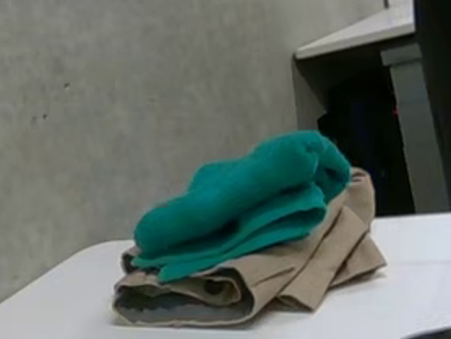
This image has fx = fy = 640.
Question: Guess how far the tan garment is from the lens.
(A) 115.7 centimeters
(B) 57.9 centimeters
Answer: (B) 57.9 centimeters

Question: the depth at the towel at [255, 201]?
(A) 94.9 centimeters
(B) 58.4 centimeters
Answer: (B) 58.4 centimeters

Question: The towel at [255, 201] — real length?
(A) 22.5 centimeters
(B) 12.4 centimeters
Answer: (A) 22.5 centimeters

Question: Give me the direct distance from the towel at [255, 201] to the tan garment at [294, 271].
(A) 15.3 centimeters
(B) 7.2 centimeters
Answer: (B) 7.2 centimeters

